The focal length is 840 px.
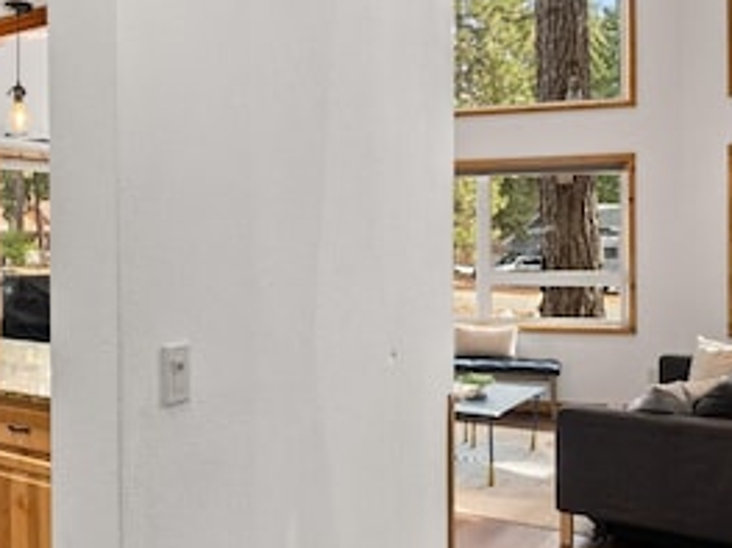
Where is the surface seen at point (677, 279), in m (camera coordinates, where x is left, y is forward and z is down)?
(-2.27, 6.58, 0.01)

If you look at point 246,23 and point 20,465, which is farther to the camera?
point 20,465

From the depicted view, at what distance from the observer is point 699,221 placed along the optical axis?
21.2 ft

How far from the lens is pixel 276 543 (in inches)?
76.0

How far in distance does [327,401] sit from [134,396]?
0.68 metres

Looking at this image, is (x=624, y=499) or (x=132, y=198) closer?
(x=132, y=198)

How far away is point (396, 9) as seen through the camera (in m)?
2.37

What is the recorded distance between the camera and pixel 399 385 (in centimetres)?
247

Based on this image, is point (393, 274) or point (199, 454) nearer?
point (199, 454)

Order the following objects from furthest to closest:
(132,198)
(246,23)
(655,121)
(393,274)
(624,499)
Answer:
(655,121), (624,499), (393,274), (246,23), (132,198)

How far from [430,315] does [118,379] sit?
1.33 meters

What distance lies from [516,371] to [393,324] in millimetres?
4310

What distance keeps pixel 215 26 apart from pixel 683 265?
5.57m

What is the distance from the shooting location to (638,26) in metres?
6.57

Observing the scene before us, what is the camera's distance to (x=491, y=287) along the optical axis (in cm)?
727

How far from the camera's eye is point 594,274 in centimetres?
696

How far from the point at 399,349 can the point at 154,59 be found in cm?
124

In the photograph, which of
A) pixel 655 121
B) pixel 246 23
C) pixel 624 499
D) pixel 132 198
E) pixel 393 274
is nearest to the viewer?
pixel 132 198

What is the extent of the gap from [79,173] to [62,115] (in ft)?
0.40

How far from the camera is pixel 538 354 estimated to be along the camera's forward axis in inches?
275

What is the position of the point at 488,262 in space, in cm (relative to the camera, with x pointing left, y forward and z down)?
(-100, 727, -12)

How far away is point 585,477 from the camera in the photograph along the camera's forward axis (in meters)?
3.99

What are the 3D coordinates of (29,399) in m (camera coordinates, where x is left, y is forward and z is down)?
(1.11, 2.73, 0.41)
